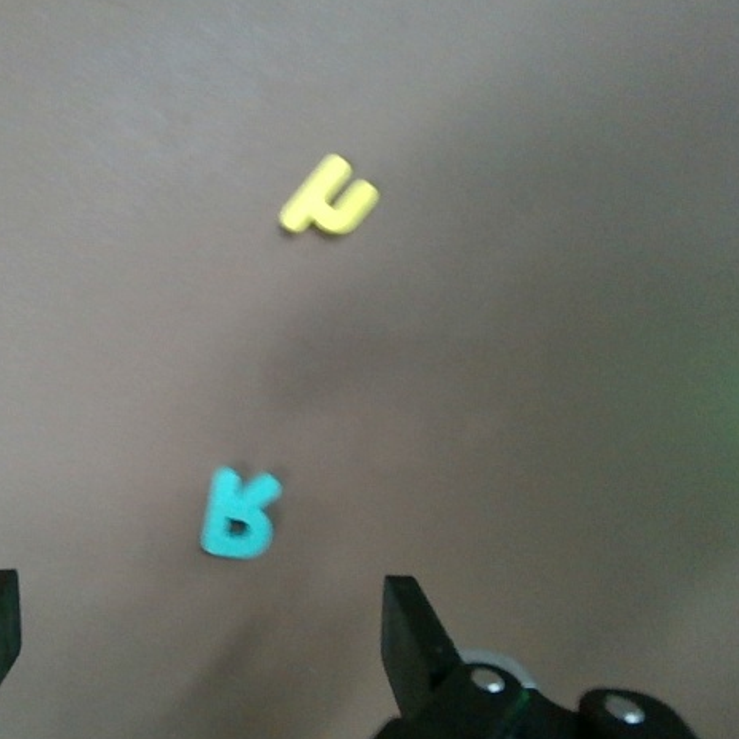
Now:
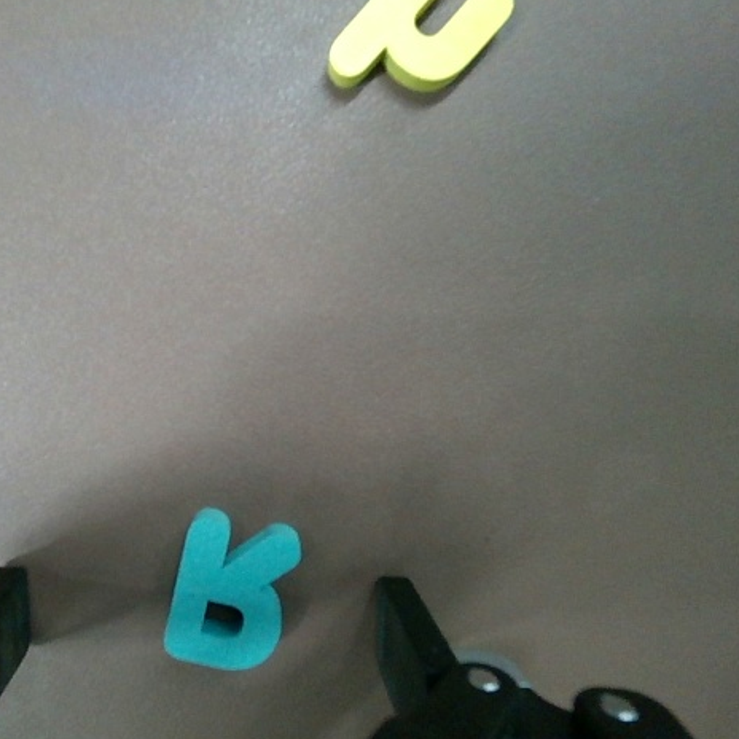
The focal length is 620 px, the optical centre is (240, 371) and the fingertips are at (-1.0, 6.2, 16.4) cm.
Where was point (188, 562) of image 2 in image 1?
[212, 495]
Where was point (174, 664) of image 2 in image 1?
[207, 557]
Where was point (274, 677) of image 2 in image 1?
[270, 563]
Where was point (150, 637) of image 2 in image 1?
[190, 539]
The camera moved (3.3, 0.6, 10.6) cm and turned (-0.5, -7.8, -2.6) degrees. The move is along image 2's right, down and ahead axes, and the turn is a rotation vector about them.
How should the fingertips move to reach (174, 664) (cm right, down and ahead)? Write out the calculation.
In image 1: (207, 557)
Lens distortion: small
Corrected for the turn = (207, 557) rotated by (0.5, 7.8, 2.6) degrees = (283, 552)
Shift in y = 552 − 664 = -112 px
Pixels from centre = 552 − 371 = 181 px
Depth = (focal length × move down − pixels from centre × move ahead) / shift = (620 × 0.6 − 181 × 10.6) / (-112) = (372 − 1918.6) / (-112) = -1546.6 / (-112) = 13.8 cm
Right of the camera = (x − centre x) × depth / focal length = (174 − 240) × 13.8 / 620 = -1.5 cm
Down from the camera = (y − centre y) × depth / focal length = (664 − 371) × 13.8 / 620 = 6.5 cm
From the fingertips = (right, down, depth) − fingertips = (-1.5, 6.5, 13.8) − (-1.0, 6.2, 16.4) = (-0.5, 0.3, -2.6) cm
If I closed now, would that point be between the fingertips? maybe
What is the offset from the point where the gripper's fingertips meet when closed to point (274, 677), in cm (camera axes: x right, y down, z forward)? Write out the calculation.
In image 1: (270, 563)
Lens distortion: small
Corrected for the turn = (270, 563) rotated by (0.5, 7.8, 2.6) degrees = (347, 563)
Shift in y = 563 − 677 = -114 px
Pixels from centre = 563 − 371 = 192 px
Depth = (focal length × move down − pixels from centre × move ahead) / shift = (620 × 0.6 − 192 × 10.6) / (-114) = (372 − 2035.2) / (-114) = -1663.2 / (-114) = 14.6 cm
Right of the camera = (x − centre x) × depth / focal length = (274 − 240) × 14.6 / 620 = 0.8 cm
Down from the camera = (y − centre y) × depth / focal length = (677 − 371) × 14.6 / 620 = 7.2 cm
From the fingertips = (right, down, depth) − fingertips = (0.8, 7.2, 14.6) − (-1.0, 6.2, 16.4) = (1.8, 1.0, -1.8) cm
If I closed now, would that point be between the fingertips? yes
